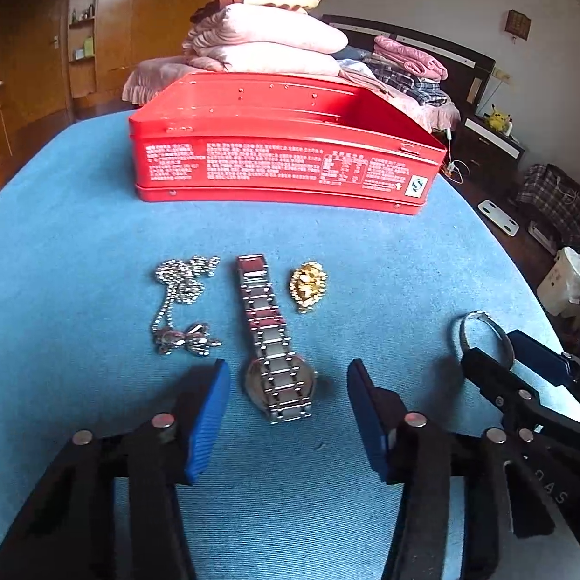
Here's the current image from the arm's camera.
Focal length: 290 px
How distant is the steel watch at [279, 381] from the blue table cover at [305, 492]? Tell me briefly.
~4.9 cm

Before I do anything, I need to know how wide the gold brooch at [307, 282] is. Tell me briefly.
Around 2.3 cm across.

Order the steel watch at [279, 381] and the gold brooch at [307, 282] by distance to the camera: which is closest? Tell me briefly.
The steel watch is closer to the camera.

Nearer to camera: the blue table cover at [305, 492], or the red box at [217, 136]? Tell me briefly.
The blue table cover is the nearer one.

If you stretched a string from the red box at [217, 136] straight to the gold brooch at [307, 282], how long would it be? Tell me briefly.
Best guess: 11.1 cm.

